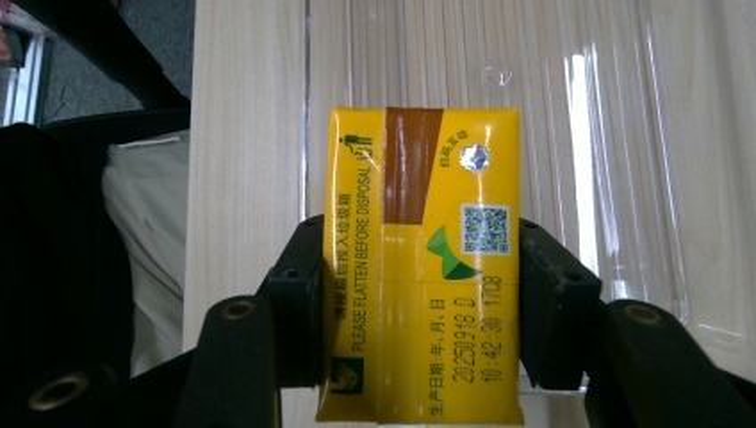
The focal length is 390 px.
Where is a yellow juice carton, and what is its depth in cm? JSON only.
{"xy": [421, 339], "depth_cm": 6.5}
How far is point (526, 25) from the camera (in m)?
0.20
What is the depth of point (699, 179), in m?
0.18
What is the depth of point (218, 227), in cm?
20.2
